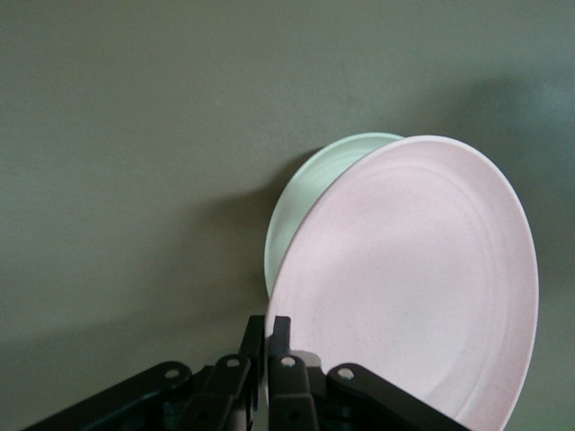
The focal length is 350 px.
the pink plate at (413, 279) distance from the surface at (216, 49): 21 centimeters.
the beige plate at (305, 189) distance from the surface at (315, 122): 6 centimeters.
the surface at (230, 410) distance from the surface at (225, 56): 24 centimeters.
the surface at (168, 257) distance from the surface at (265, 45): 17 centimeters.
camera-to-beige plate at (305, 189) distance: 26 centimeters.
